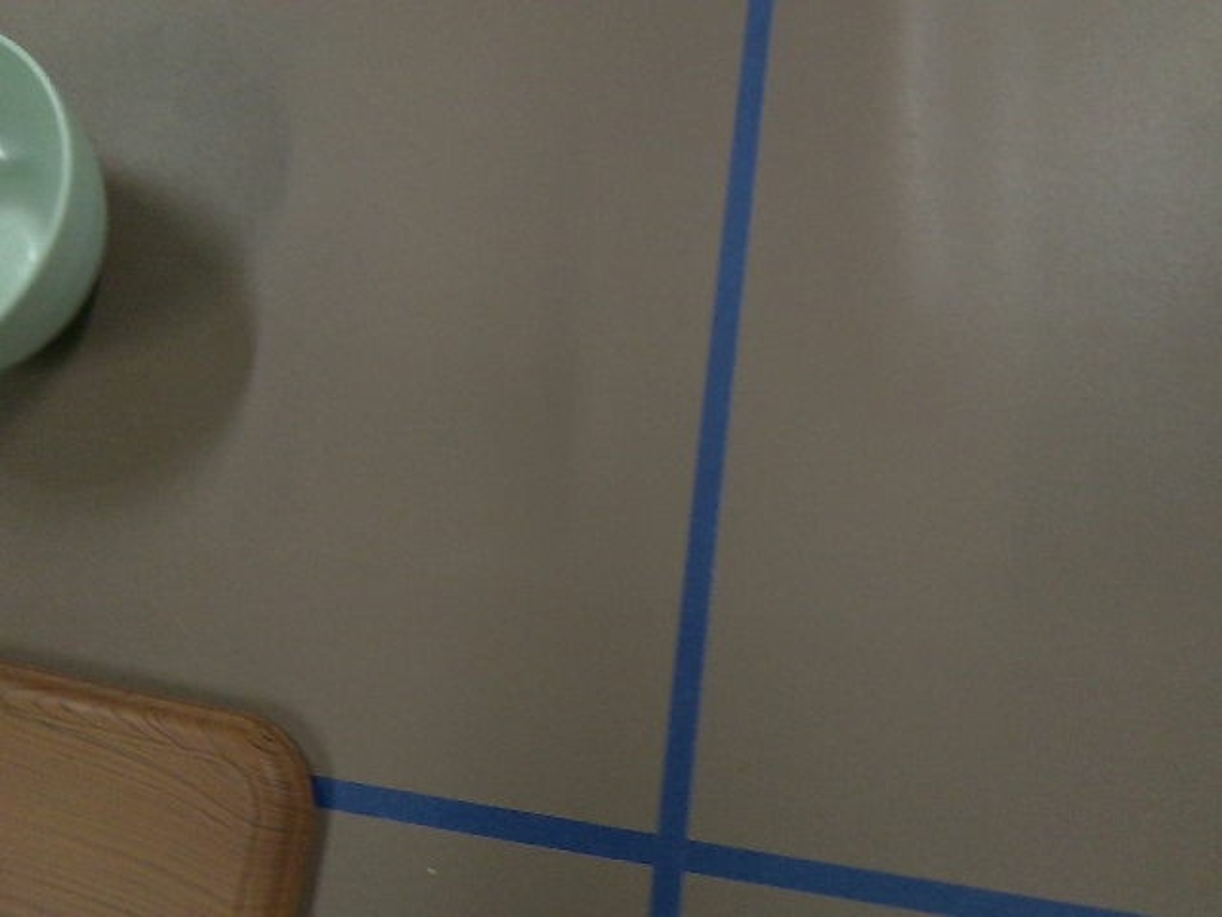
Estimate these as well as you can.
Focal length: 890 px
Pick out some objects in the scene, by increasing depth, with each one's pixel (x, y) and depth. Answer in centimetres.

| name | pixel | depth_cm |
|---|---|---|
| brown wooden tray | [113, 801] | 29.8 |
| light green bowl | [52, 193] | 35.0 |

